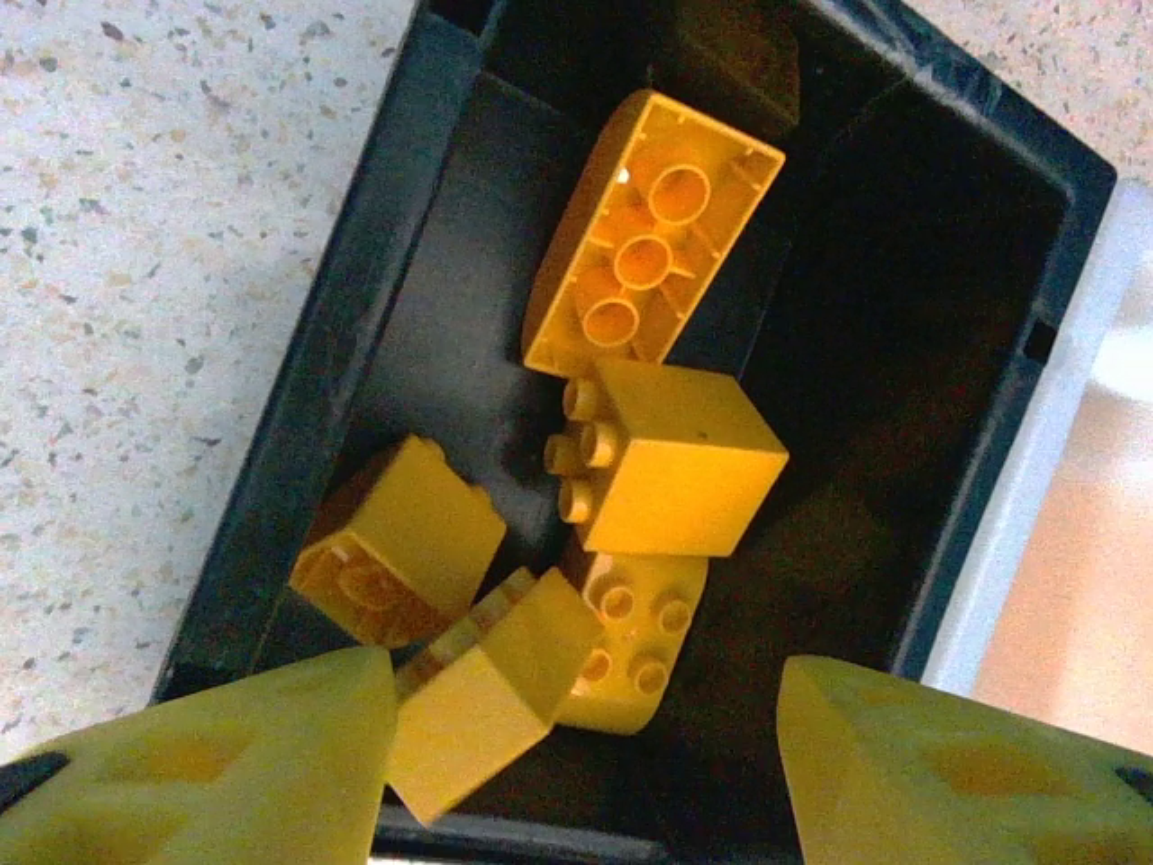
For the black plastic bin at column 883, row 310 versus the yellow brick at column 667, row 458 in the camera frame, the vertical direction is up.
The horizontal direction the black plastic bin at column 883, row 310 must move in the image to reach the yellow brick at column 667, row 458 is left.
